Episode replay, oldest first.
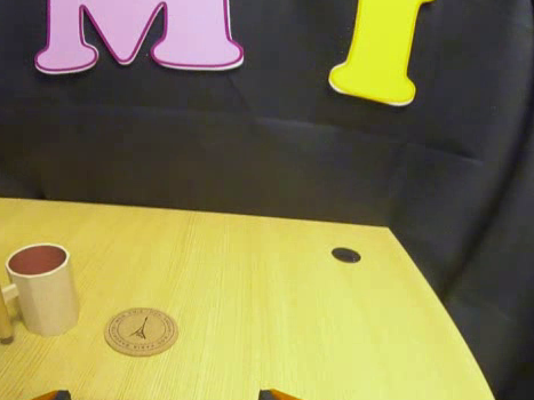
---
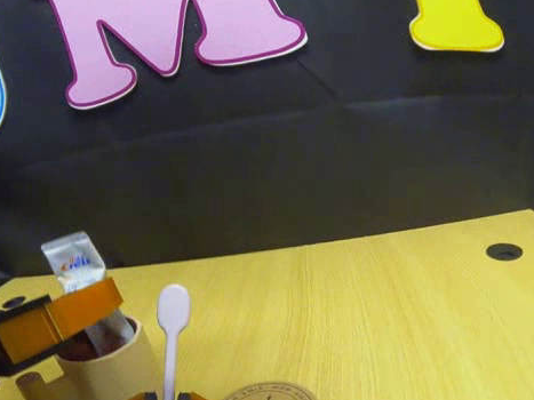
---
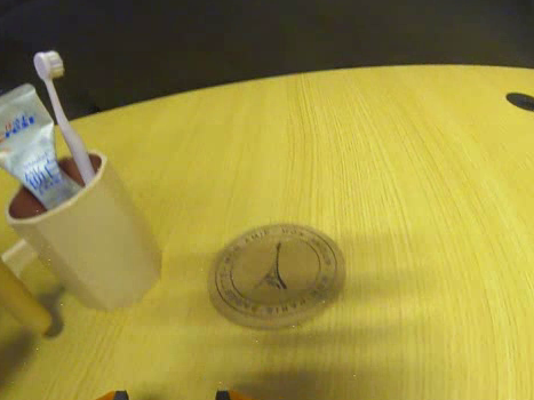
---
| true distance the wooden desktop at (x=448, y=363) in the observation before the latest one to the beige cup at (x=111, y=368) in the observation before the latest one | 26.4 centimetres. |
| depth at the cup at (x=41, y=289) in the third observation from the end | 31.2 centimetres. |
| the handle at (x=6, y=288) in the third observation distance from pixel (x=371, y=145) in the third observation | 31.4 centimetres. |
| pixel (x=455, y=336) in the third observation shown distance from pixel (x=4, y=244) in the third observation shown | 40.2 centimetres. |
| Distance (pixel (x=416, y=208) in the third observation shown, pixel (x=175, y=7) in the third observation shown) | 37.2 centimetres. |
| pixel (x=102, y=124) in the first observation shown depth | 58.9 centimetres. |
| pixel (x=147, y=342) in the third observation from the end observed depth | 35.3 centimetres. |
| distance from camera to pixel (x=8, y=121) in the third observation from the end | 55.1 centimetres. |
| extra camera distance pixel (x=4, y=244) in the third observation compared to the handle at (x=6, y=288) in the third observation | 14.2 centimetres. |
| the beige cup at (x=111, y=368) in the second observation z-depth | 20.4 centimetres. |
